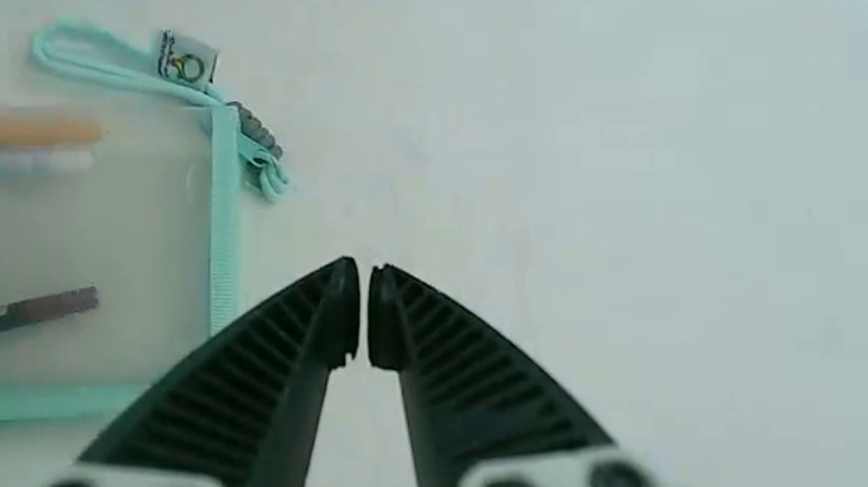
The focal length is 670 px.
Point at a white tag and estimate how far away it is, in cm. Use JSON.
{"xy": [186, 60], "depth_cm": 33.7}
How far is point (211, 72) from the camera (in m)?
0.337
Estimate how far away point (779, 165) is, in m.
0.394
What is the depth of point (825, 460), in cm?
32.8
